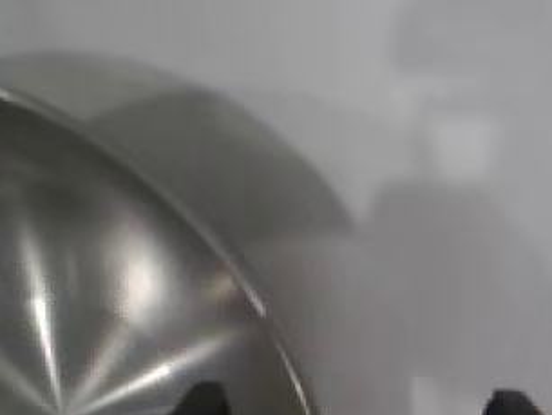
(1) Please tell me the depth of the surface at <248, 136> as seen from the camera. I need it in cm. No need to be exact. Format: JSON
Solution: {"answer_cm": 29}
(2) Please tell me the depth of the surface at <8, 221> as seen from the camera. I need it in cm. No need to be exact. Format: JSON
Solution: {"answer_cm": 28}
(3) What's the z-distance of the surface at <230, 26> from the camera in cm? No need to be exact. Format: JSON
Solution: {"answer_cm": 29}
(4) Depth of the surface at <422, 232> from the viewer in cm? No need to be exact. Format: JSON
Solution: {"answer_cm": 28}
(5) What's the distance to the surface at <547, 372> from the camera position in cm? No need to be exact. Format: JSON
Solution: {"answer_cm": 27}
